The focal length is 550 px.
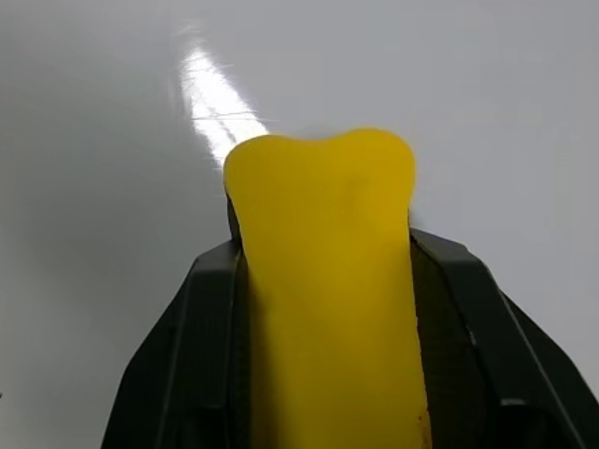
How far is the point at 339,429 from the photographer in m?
0.083

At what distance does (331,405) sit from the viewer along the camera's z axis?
0.084 meters

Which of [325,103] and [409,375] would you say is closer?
[409,375]

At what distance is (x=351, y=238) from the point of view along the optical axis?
94mm

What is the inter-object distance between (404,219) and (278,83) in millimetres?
52

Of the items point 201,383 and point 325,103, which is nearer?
point 201,383

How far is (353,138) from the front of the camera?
0.102m

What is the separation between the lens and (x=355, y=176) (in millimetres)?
99

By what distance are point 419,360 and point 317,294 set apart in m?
0.019

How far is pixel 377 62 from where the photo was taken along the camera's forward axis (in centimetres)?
13.0

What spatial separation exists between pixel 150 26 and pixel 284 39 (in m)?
0.034

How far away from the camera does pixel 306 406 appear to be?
8.4 cm

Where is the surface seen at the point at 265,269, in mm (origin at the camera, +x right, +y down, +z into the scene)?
(-6, 7, 90)

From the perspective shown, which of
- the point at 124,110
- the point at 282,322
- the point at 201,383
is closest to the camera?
the point at 201,383

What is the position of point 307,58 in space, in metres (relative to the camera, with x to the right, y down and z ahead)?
(0.002, -0.041, 0.131)

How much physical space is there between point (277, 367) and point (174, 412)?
0.026 meters

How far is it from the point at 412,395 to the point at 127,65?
100mm

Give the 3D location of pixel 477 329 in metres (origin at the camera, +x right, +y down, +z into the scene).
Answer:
(0.022, 0.013, 0.070)

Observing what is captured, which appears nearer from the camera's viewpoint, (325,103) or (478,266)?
(478,266)

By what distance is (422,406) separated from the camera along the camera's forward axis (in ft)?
0.275

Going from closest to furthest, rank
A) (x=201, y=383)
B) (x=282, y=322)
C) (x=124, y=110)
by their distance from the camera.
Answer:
(x=201, y=383)
(x=282, y=322)
(x=124, y=110)

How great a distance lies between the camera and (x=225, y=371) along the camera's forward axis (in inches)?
2.53
